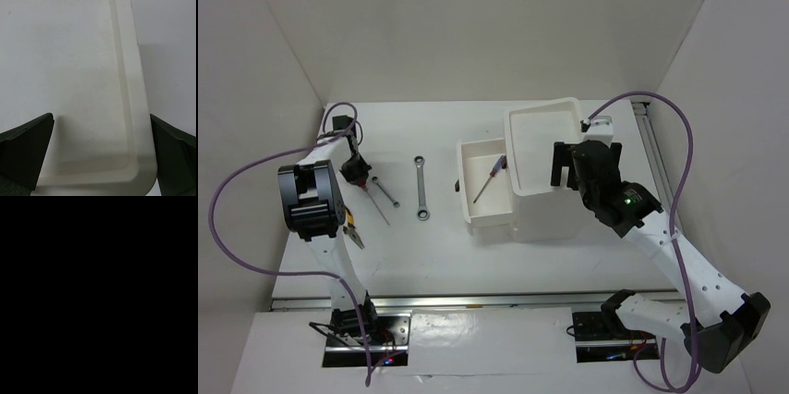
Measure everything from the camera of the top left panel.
Estimate the distance from the camera to the spot at pixel (x=46, y=70). I need it in metres.
approximately 0.174 m
distance from camera to the tray at pixel (x=127, y=89) (metres)?
approximately 0.133 m
Distance from camera: which is greater, the spot at pixel (x=71, y=21) or the spot at pixel (x=135, y=43)?
the spot at pixel (x=71, y=21)
Relative to the spot at pixel (x=106, y=73), how far back does the spot at pixel (x=187, y=80) sit (metres)?
approximately 0.247 m
